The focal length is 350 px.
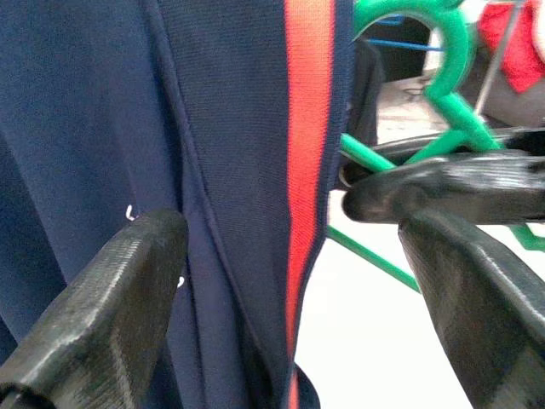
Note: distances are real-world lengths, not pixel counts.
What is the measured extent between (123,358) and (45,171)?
0.289ft

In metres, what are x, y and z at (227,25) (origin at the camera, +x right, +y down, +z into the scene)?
(-0.013, -0.046, 0.088)

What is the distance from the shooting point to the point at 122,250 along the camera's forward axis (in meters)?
0.071

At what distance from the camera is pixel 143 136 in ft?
0.348

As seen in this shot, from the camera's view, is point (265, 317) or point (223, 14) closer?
point (223, 14)

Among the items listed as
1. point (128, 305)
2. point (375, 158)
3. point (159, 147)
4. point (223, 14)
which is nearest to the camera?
point (128, 305)

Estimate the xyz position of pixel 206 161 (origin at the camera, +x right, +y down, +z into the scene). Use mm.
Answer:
(-22, -13, 106)

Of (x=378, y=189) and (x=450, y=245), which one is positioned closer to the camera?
(x=450, y=245)

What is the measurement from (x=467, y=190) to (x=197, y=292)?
9.9 cm

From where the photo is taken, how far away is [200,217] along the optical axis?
11.8 centimetres

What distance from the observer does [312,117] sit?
0.095 metres

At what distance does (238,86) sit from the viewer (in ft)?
0.310

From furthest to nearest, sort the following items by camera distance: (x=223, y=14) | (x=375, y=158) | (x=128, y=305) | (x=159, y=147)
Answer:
(x=375, y=158) → (x=159, y=147) → (x=223, y=14) → (x=128, y=305)

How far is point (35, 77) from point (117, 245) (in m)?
0.074

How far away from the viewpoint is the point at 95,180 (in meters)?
0.124

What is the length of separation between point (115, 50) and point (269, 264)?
0.277ft

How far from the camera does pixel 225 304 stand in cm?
13.1

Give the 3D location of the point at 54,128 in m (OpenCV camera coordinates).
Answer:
(-0.075, -0.025, 0.115)

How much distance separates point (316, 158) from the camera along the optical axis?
100 millimetres

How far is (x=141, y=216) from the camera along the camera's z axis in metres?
0.088

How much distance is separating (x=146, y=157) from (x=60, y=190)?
0.041m

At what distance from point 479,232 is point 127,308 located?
0.077 metres
